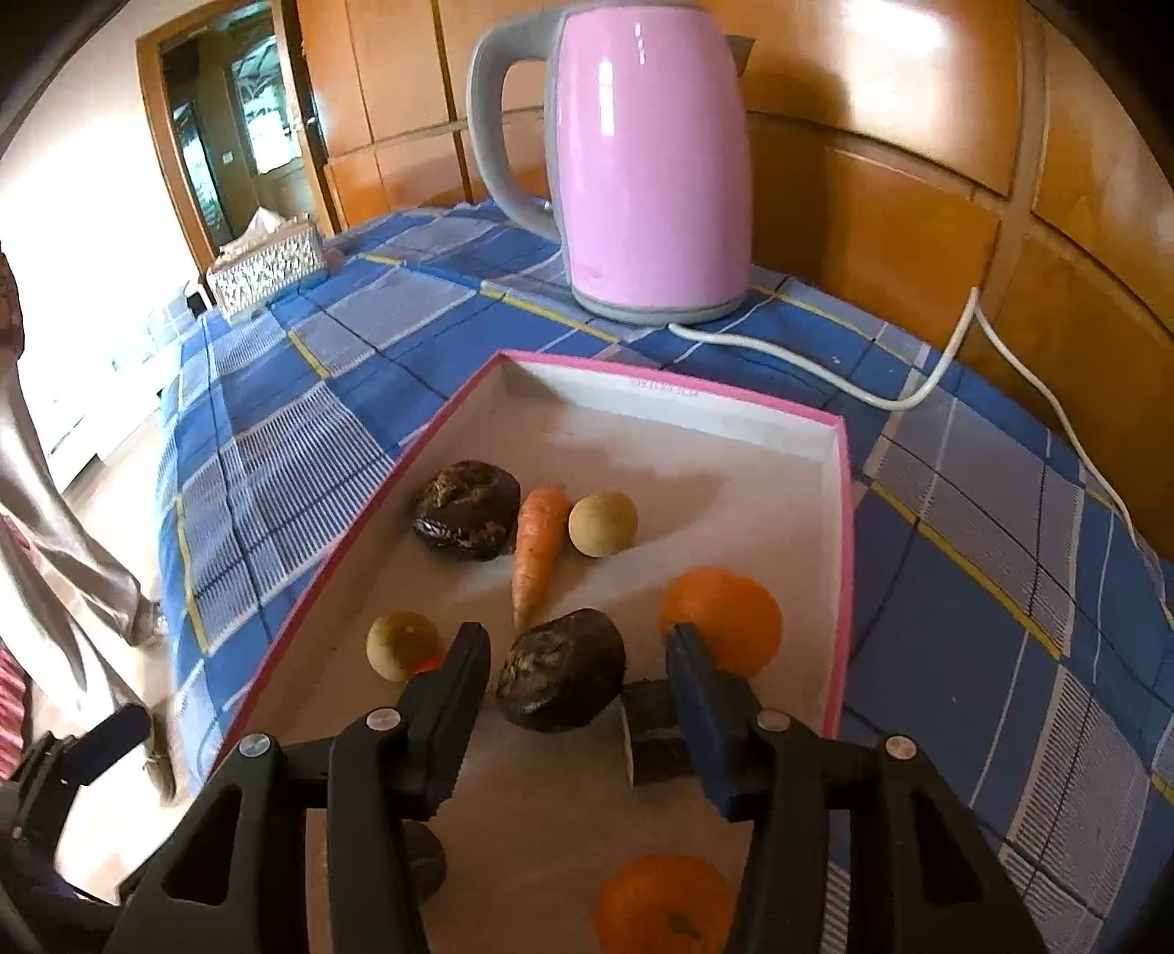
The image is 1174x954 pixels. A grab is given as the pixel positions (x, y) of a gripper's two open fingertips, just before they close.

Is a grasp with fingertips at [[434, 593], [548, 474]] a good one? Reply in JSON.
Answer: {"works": true}

